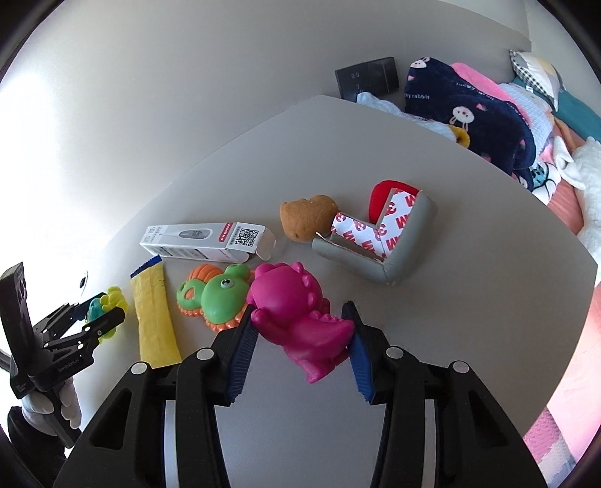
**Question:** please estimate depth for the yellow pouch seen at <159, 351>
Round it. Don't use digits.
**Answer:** fifteen centimetres

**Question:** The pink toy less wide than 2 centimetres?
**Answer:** no

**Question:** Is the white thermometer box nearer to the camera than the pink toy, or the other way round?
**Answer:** the pink toy

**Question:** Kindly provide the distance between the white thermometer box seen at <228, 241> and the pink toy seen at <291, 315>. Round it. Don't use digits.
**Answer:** nine centimetres

